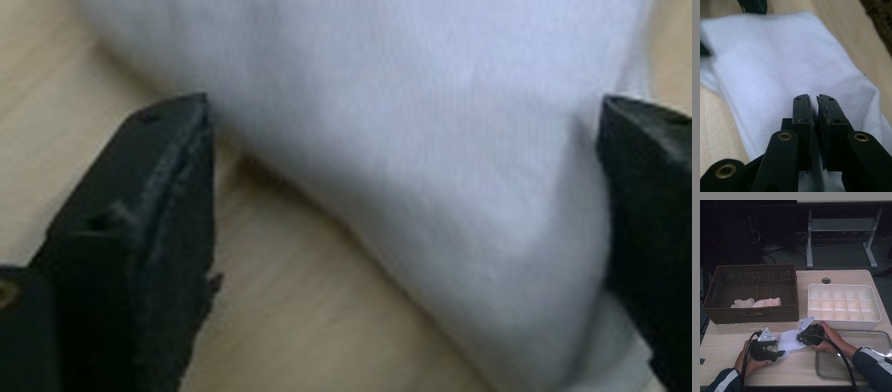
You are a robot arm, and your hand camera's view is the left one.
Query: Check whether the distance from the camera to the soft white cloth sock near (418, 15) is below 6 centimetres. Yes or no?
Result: no
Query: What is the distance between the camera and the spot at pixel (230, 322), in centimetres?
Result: 11 centimetres
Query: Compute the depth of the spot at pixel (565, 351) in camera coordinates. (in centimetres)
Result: 9 centimetres
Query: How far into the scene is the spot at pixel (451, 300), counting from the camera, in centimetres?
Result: 9 centimetres
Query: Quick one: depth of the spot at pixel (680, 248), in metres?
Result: 0.08 metres
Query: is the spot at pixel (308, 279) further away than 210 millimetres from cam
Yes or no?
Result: no
